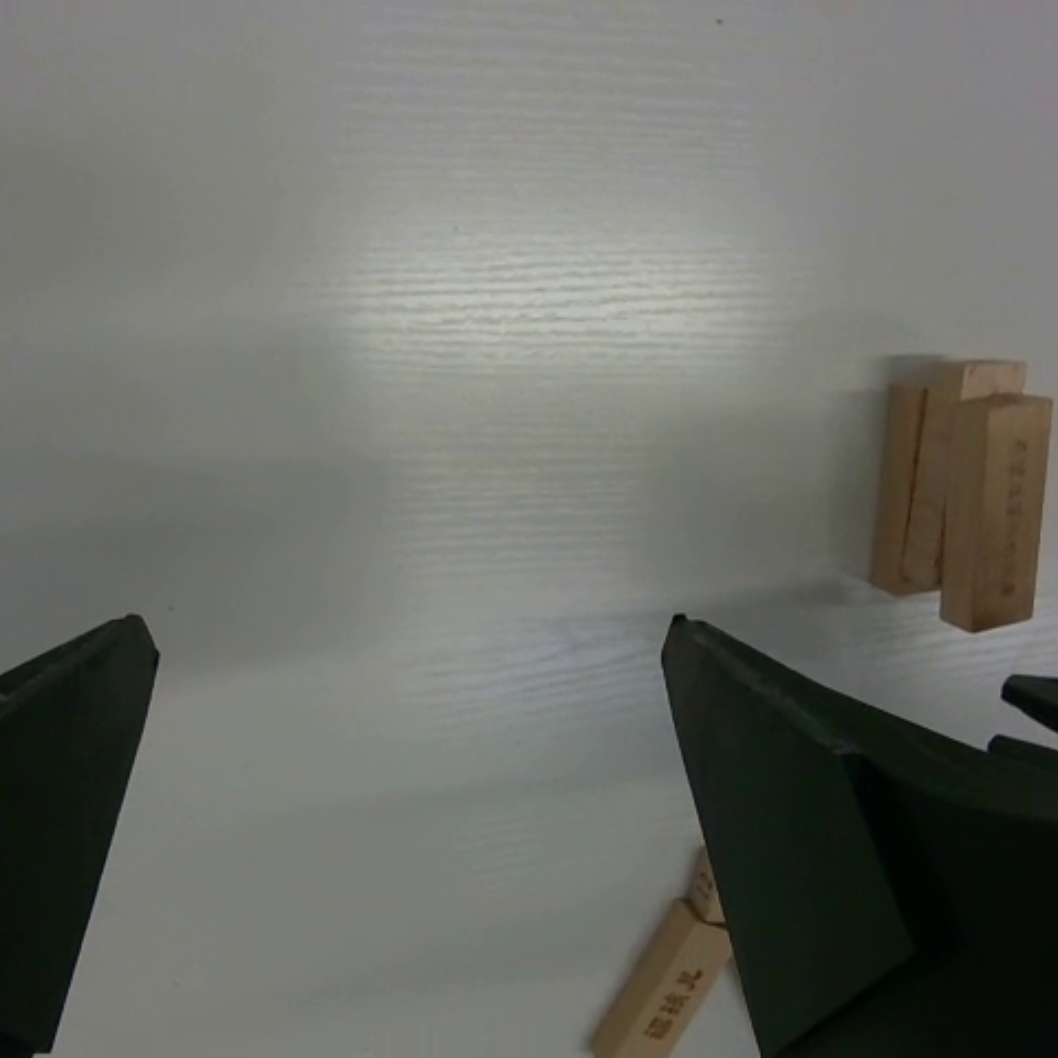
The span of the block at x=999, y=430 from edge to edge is 0.028 metres.
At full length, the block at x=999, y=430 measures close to 0.076 metres.
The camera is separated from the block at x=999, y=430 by 0.261 metres.
